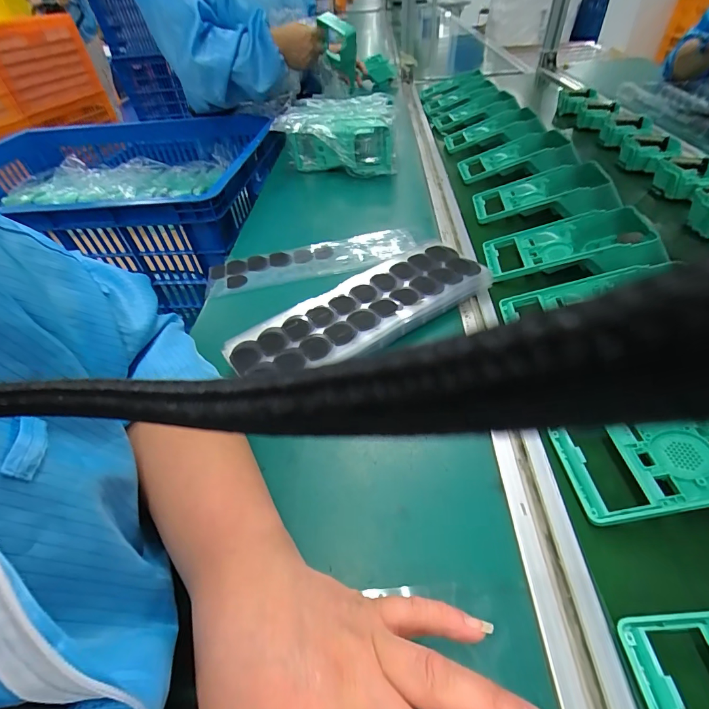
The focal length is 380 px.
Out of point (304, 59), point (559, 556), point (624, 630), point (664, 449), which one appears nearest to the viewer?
point (624, 630)

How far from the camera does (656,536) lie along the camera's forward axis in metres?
0.25

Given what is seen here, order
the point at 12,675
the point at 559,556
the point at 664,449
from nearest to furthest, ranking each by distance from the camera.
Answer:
the point at 12,675, the point at 559,556, the point at 664,449

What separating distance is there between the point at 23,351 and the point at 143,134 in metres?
1.13

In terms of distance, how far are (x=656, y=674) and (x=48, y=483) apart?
311mm

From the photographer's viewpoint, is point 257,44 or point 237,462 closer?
point 237,462

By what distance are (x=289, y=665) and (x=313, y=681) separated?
1.1cm

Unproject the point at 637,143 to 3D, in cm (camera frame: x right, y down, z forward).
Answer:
(46.5, -34.7, 61.8)

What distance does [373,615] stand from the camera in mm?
181

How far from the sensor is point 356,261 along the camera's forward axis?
19.40 inches

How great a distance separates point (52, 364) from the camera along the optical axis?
0.613 ft

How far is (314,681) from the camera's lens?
0.495ft

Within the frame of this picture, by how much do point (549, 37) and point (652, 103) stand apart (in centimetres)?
41.1

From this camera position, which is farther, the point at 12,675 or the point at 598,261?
the point at 598,261

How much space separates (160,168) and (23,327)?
1050 millimetres

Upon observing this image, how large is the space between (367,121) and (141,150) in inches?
29.83

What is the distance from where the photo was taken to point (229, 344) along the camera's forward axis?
36.7 centimetres

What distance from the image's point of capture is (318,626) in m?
0.17

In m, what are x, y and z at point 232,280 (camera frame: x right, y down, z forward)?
(-0.165, -0.101, 0.508)

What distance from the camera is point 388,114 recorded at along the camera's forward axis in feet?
2.10

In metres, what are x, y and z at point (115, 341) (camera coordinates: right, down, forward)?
(-0.159, -0.009, 0.250)

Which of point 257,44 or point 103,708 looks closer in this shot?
point 103,708

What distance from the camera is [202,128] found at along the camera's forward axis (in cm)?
97.6
